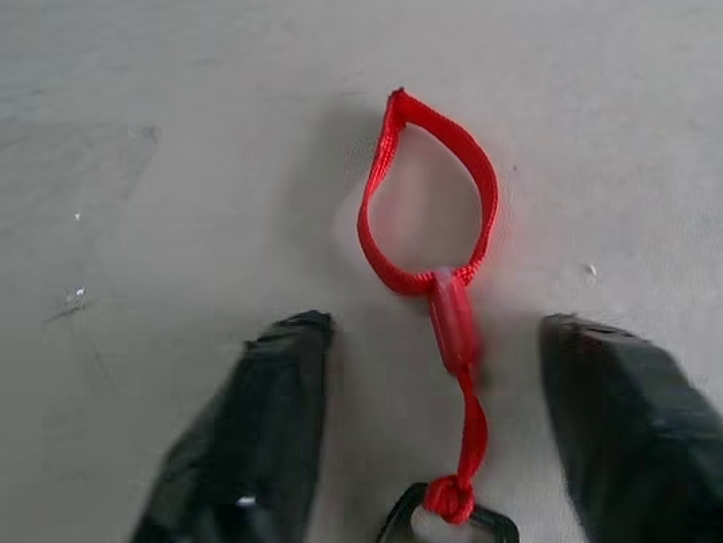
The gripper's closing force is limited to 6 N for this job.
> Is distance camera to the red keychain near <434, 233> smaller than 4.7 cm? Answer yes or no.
no
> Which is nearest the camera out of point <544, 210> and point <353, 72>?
point <544, 210>
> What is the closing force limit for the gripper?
The gripper's closing force is limited to 6 N.
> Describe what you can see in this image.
A red looped cord with a red plastic piece and a knot lies on a grey, slightly marked surface. The knot is tied to a black part that is cut off by the bottom edge of the picture. Two dark, blurry gripper fingers reach in from the bottom, one on each side of the cord.
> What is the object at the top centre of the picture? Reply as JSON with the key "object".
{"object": "loop of a cord strap"}
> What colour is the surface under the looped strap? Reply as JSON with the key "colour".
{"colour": "grey"}
